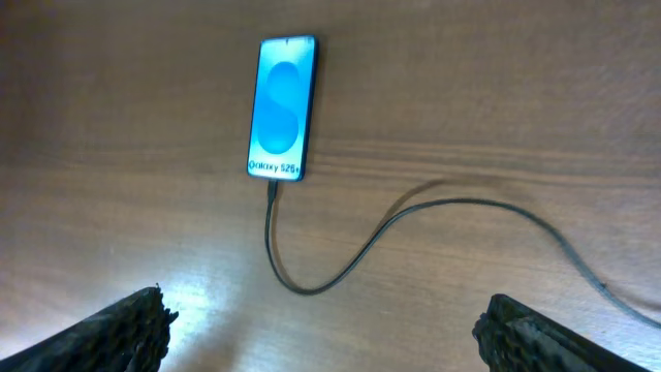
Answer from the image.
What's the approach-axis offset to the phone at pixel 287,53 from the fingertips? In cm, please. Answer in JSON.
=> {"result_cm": 32.9}
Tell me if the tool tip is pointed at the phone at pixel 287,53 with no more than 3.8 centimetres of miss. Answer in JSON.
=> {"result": false}
